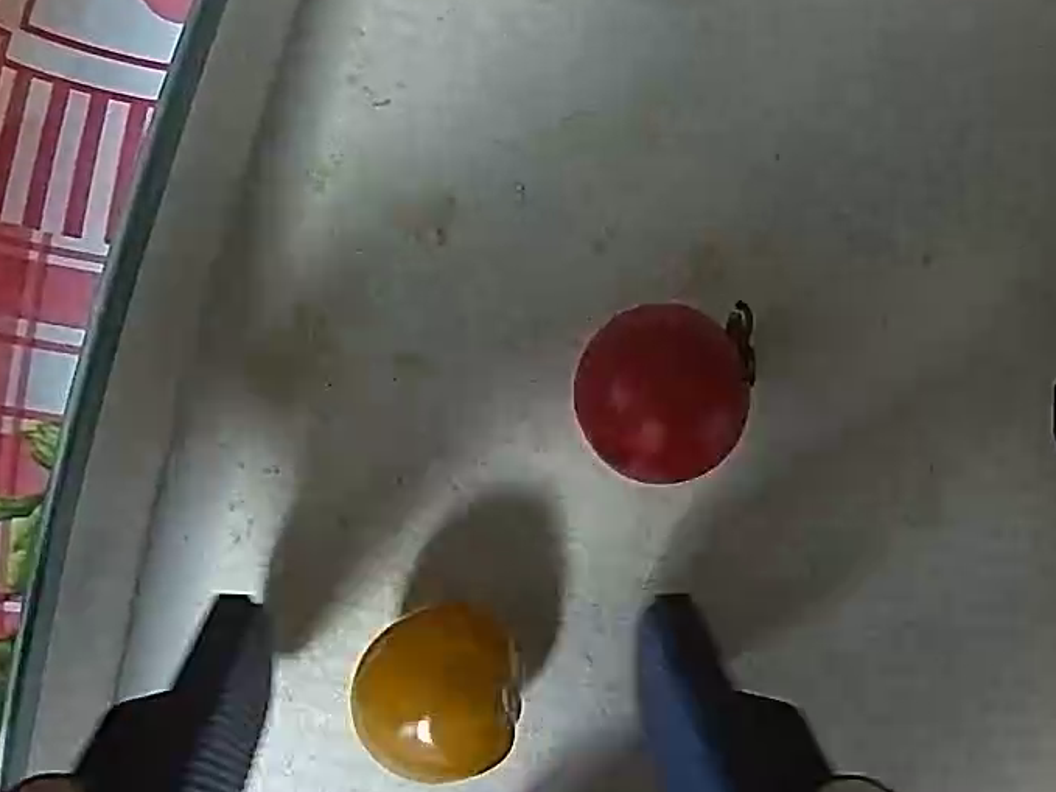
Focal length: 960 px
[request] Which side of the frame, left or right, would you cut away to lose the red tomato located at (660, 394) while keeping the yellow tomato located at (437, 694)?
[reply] right
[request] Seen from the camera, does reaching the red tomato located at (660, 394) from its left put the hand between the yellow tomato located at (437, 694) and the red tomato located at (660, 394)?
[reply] yes
